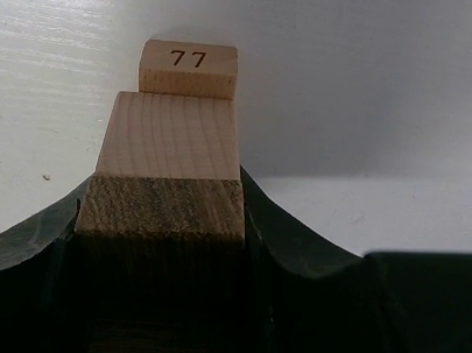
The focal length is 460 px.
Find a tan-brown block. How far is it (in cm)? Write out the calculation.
Pixel: (175, 68)
Endpoints: (140, 65), (237, 73)
Size in the image = sqrt((237 - 140)**2 + (73 - 65)**2) = 97 px
Physical size ~ 2.4 cm
Distance = focal length * physical size / size in the image = 460 * 2.4 / 97 = 11.4 cm
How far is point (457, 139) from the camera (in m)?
0.14
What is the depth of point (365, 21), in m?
0.11
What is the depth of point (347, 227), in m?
0.16
